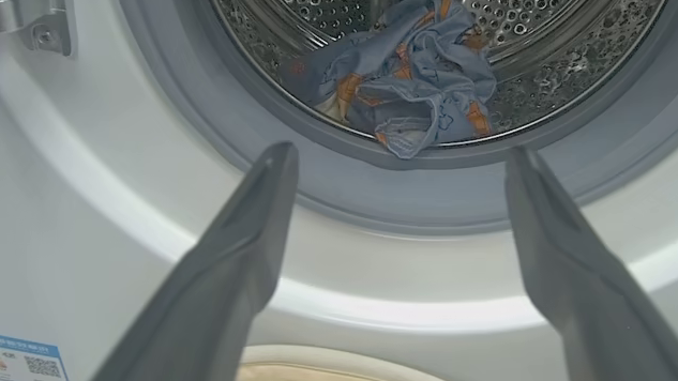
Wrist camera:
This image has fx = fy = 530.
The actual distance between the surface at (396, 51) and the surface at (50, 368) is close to 0.404 m.
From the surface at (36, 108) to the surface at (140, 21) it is 0.093 m.
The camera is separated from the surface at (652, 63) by 0.295 m.
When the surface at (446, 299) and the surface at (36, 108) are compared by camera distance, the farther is the surface at (446, 299).
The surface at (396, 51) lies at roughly 0.466 m from the camera.
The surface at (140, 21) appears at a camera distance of 0.281 m.
